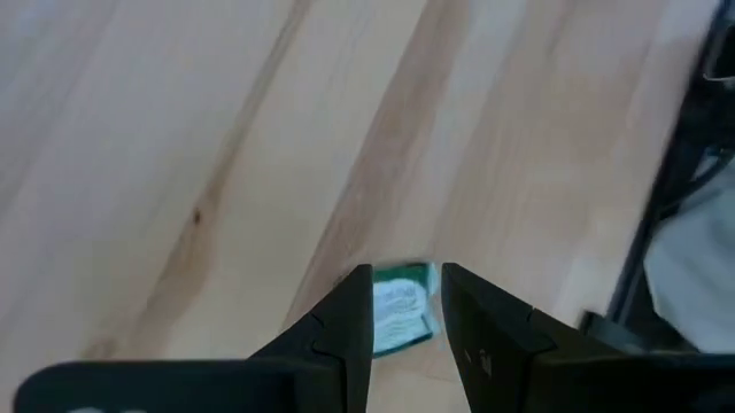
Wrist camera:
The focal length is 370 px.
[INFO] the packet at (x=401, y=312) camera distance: 16.3 cm
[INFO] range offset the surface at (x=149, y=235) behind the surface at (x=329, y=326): 5.6 cm
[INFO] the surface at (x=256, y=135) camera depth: 13.6 cm
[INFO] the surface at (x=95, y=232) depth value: 11.7 cm
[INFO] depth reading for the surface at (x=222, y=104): 13.0 cm
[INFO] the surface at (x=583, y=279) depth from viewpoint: 21.6 cm
